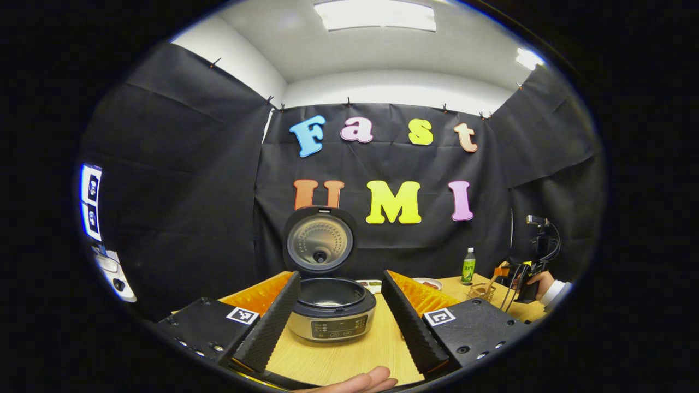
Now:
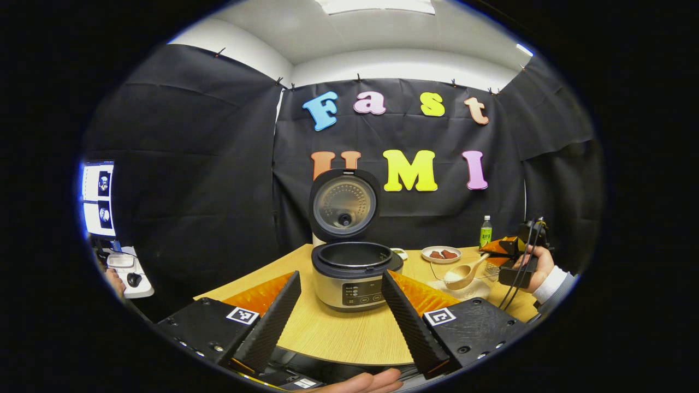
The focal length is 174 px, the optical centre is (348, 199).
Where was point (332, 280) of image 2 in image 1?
[302, 318]
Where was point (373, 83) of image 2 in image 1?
[363, 108]
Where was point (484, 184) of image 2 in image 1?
[469, 215]
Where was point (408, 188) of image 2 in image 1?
[391, 220]
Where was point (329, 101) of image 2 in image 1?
[316, 126]
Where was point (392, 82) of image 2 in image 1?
[382, 108]
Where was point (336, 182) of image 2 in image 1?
[311, 220]
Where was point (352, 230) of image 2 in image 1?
[327, 266]
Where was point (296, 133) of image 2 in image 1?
[281, 158]
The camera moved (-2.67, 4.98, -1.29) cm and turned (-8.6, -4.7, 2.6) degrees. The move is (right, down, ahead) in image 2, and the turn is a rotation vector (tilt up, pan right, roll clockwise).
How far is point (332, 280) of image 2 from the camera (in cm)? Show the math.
In image 1: (302, 318)
Lens distortion: too large to triangulate
Depth ≈ 32.9 cm
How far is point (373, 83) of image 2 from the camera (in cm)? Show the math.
In image 1: (363, 108)
Lens distortion: too large to triangulate
Depth ≈ 102.2 cm
